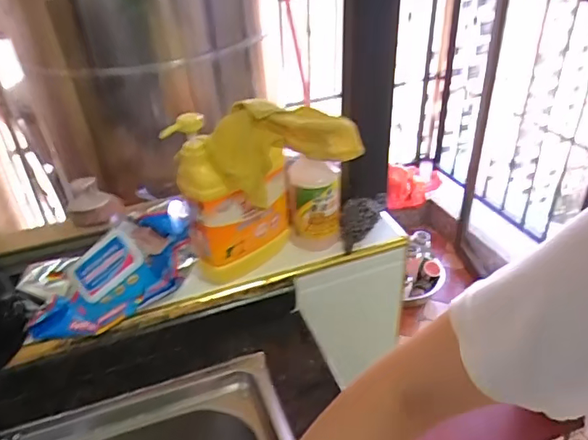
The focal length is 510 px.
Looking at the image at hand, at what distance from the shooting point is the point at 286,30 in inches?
79.08

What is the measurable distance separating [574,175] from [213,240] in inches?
69.01

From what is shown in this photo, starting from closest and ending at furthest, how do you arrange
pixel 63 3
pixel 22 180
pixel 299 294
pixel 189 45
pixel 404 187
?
pixel 299 294 < pixel 63 3 < pixel 189 45 < pixel 22 180 < pixel 404 187

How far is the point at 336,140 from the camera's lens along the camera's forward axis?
2.276 feet

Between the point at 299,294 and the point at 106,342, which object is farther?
the point at 299,294

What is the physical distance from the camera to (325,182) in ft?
2.556

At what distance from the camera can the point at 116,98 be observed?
98.0 cm

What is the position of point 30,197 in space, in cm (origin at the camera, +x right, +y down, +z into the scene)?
(-105.6, -8.9, 201.4)

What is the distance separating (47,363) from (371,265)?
483 mm

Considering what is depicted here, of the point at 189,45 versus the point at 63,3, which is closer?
the point at 63,3

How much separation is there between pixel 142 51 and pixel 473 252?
1635mm

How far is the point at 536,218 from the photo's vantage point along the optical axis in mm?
2150

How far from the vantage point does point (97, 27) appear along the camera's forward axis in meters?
1.006

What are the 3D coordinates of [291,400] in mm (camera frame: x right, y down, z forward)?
(-4, 227, 638)

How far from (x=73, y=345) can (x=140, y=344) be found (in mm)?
84

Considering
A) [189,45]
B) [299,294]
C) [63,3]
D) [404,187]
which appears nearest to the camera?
[299,294]

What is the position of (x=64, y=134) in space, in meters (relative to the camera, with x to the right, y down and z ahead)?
(-0.454, -0.168, 0.993)

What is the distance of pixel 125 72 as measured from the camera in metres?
0.916

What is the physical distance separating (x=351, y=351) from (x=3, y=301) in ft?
1.795

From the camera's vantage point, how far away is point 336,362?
2.917ft

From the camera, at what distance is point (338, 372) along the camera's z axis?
90.2cm

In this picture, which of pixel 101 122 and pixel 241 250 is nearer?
pixel 241 250

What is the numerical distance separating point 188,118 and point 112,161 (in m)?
0.443
